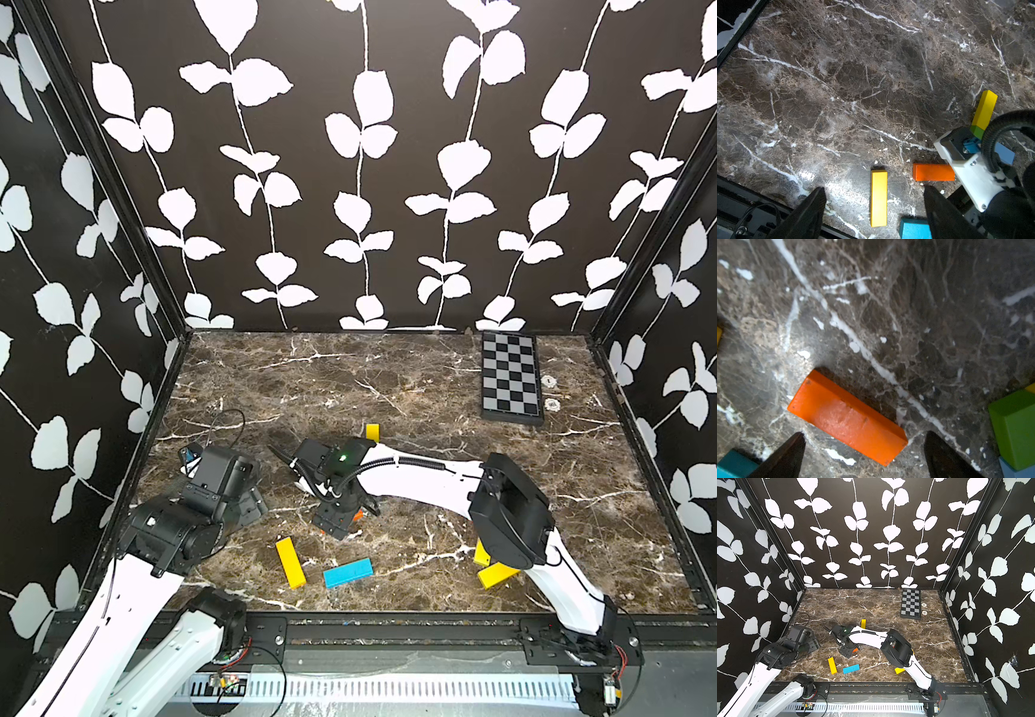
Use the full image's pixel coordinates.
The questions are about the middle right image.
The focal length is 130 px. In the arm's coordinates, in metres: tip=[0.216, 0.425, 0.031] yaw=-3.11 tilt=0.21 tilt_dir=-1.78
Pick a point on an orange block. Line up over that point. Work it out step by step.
Orange block: at (848, 418)
Spot straight below the gripper: (862, 432)
Offset right in the image ≈ -0.010 m
Offset up in the image ≈ 0.011 m
Image right, in the arm's axes = (cos(yaw), sin(yaw)) = (cos(-3.11), sin(-3.11)) = (-1.000, -0.032)
Image up, in the arm's axes = (-sin(yaw), cos(yaw)) = (0.032, -1.000)
Move = offset right × image right + offset up × image up = -0.010 × (-1.000, -0.032) + 0.011 × (0.032, -1.000) = (0.010, -0.011) m
Target = tip + move = (0.216, 0.425) + (0.010, -0.011) = (0.226, 0.414) m
Distance to move = √(0.010² + (-0.011)²) = 0.015 m
Lined up before the move (within 0.02 m)? 0.015 < 0.02, so yes
